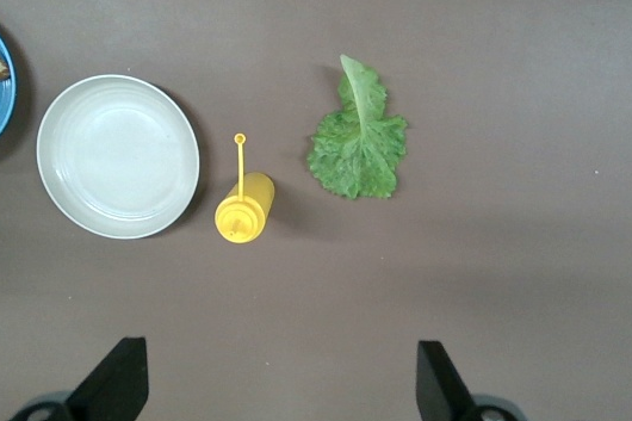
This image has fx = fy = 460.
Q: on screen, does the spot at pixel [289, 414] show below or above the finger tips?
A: Below
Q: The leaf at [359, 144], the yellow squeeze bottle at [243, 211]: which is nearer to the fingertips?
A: The yellow squeeze bottle
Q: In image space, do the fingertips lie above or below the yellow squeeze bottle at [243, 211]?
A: Below
